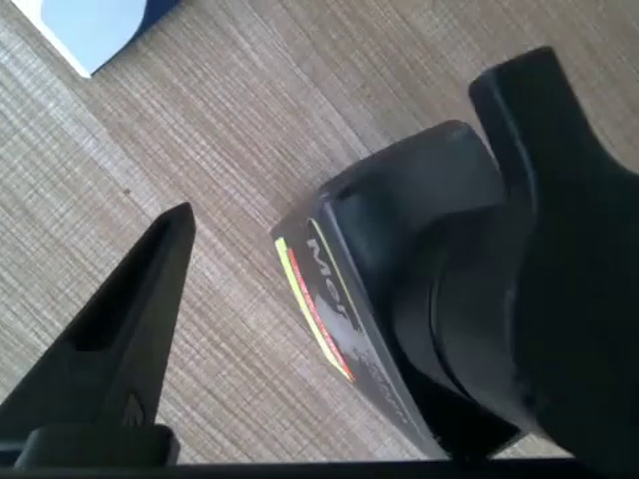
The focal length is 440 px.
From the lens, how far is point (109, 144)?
0.553 ft

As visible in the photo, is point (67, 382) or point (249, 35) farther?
point (249, 35)

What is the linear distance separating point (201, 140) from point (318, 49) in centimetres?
6.0

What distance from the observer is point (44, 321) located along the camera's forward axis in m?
0.17

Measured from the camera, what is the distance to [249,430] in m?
0.18

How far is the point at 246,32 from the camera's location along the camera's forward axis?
17.2 cm

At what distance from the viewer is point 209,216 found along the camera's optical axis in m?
0.17

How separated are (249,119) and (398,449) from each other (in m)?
0.15

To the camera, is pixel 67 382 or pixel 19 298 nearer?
pixel 67 382

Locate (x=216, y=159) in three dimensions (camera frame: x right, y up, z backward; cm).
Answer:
(-4.1, 3.3, -17.4)

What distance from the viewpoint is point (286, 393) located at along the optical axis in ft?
0.60

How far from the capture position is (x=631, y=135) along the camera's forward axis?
0.19 metres

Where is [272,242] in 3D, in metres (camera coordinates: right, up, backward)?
(-0.019, -0.001, -0.178)

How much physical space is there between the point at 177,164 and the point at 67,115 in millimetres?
46

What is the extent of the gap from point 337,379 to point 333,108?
0.374 feet

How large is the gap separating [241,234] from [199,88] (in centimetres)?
6.1

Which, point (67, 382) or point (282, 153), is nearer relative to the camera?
point (67, 382)

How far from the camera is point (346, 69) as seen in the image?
177 millimetres

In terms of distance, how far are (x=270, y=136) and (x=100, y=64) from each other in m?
0.07

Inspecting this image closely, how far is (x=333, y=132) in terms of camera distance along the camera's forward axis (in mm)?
178

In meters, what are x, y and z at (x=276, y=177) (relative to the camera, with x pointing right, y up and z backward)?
(-0.017, 0.026, -0.177)
